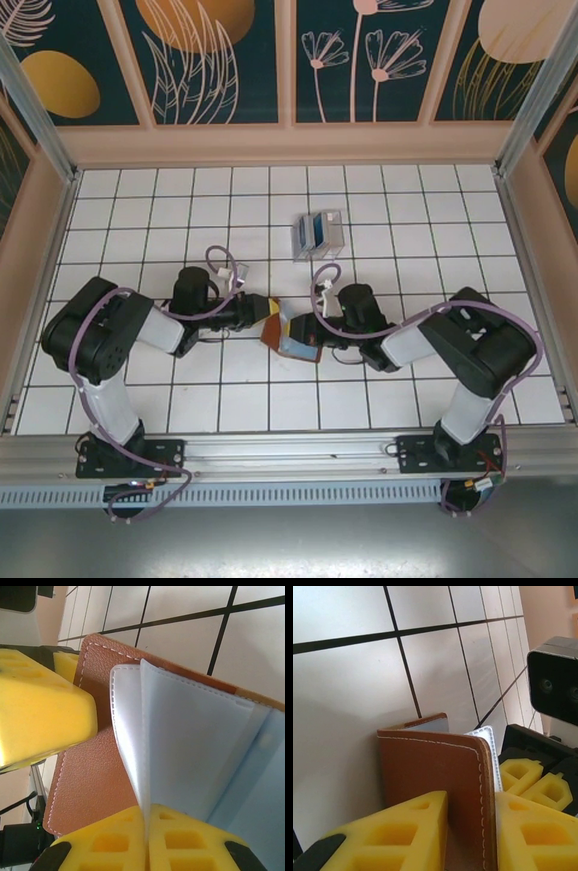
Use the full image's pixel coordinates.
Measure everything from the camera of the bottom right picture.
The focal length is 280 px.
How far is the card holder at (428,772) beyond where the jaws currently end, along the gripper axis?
0.3 in
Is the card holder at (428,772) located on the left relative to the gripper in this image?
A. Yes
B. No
A
